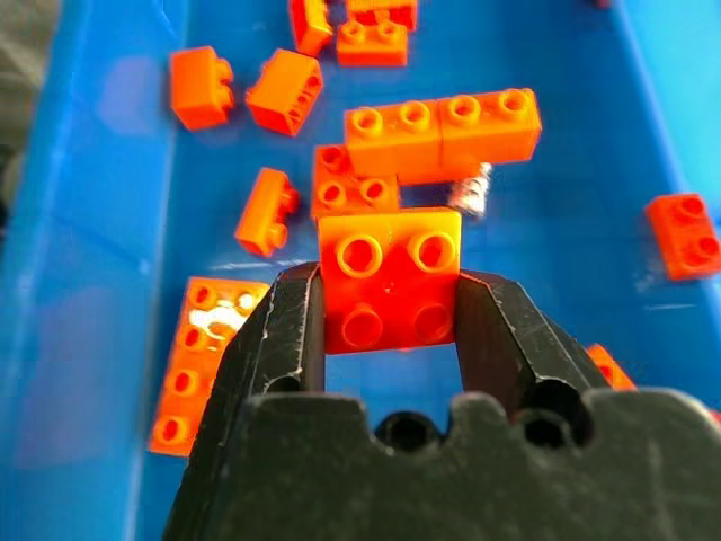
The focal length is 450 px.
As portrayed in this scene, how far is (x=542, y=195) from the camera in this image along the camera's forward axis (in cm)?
18.2

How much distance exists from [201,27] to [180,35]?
12 millimetres

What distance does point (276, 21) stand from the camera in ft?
0.73

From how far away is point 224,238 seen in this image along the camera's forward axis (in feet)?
0.60

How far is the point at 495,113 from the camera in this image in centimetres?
14.6

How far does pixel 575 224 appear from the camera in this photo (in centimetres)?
17.6

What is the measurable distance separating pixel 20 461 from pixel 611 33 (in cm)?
26.6

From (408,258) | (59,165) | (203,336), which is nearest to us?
(408,258)

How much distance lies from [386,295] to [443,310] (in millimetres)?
14

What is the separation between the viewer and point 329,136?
0.649 ft

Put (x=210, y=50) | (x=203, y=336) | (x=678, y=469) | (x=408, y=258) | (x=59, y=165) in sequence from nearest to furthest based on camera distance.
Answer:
(x=678, y=469) → (x=408, y=258) → (x=59, y=165) → (x=203, y=336) → (x=210, y=50)

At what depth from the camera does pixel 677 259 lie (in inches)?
6.14

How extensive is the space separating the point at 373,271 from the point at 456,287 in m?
0.02

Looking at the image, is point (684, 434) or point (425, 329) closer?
point (684, 434)

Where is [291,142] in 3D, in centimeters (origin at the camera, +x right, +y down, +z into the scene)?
(-2.9, -5.6, 19.7)

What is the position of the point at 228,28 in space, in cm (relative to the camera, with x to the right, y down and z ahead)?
(-6.4, -12.1, 22.1)

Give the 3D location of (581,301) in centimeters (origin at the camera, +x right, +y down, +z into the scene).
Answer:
(8.4, 1.2, 16.4)

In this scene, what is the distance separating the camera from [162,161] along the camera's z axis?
7.40 inches

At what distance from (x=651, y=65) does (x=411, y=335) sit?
0.566 feet

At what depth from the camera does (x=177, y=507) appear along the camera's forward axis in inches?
2.42

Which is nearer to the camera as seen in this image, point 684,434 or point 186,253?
point 684,434

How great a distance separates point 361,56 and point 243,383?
7.19 inches

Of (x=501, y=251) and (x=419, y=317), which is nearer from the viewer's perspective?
(x=419, y=317)
